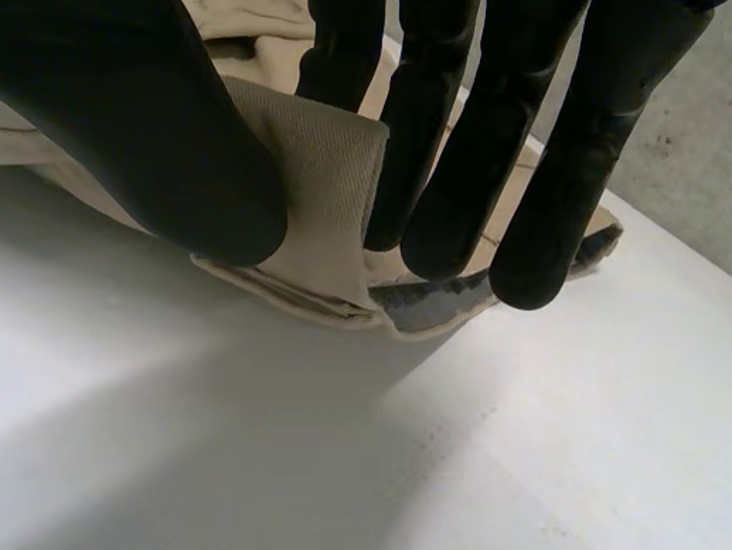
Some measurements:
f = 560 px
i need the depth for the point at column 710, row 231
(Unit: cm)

61.8 cm.

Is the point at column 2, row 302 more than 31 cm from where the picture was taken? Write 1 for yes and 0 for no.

0

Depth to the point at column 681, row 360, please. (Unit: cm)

34.9 cm.

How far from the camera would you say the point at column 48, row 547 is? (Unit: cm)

12.0 cm.

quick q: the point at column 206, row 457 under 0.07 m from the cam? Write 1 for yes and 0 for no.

0

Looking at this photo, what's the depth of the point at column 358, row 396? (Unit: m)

0.195 m.

